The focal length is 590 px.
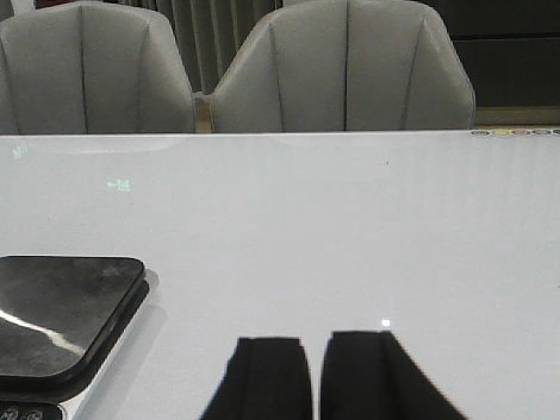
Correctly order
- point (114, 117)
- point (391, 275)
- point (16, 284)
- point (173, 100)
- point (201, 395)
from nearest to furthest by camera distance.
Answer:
point (201, 395), point (16, 284), point (391, 275), point (173, 100), point (114, 117)

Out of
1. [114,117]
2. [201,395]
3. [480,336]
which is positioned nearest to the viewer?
[201,395]

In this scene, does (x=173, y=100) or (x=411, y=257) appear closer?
(x=411, y=257)

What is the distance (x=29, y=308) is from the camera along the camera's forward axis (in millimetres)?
412

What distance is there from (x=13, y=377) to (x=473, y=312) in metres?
0.315

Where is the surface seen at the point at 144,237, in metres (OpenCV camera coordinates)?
(-0.134, 0.027, 0.587)

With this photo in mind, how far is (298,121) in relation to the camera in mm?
1145

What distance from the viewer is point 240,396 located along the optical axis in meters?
0.093

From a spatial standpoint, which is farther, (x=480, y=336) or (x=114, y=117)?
(x=114, y=117)

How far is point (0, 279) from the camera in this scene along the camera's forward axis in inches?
17.82

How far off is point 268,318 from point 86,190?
0.359m

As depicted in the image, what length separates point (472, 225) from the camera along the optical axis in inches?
22.37

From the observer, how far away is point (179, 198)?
2.210ft

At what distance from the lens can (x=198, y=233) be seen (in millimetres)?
588

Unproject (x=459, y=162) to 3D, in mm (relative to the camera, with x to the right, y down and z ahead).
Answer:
(222, -59, 722)

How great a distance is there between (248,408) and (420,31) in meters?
1.061

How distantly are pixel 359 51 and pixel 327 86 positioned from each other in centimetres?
8.8

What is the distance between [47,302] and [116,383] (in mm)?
80

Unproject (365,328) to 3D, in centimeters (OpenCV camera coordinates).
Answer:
(6.2, 8.7, 42.5)

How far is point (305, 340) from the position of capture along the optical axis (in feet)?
1.372

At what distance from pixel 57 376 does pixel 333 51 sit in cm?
90.9

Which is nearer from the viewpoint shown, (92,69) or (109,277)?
(109,277)

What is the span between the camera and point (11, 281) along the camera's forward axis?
448 millimetres
